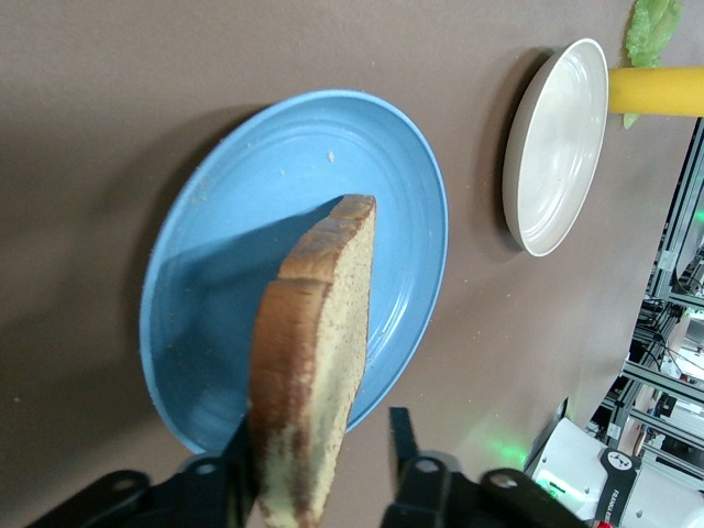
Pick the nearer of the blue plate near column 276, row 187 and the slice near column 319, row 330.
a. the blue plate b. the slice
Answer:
b. the slice
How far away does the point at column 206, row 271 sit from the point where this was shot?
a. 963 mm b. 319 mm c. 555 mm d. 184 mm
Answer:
d. 184 mm
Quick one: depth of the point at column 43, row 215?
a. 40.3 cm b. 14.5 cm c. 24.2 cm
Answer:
b. 14.5 cm
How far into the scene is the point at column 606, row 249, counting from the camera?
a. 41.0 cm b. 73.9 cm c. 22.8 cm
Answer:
b. 73.9 cm
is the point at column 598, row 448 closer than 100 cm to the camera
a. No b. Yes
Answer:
b. Yes
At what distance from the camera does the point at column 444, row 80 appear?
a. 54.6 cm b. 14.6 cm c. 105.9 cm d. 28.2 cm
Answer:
d. 28.2 cm
